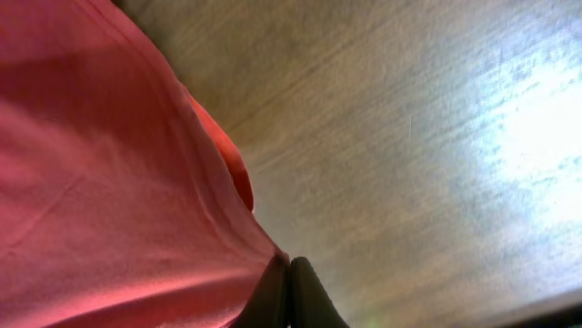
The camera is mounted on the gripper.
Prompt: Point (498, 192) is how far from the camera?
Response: 173 mm

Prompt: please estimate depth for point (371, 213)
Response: 188 mm

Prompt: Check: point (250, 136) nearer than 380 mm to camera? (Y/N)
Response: Y

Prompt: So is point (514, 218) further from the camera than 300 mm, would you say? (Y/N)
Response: N

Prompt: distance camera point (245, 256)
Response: 180 mm

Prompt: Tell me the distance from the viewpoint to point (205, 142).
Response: 160 mm

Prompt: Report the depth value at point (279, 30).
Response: 147 mm

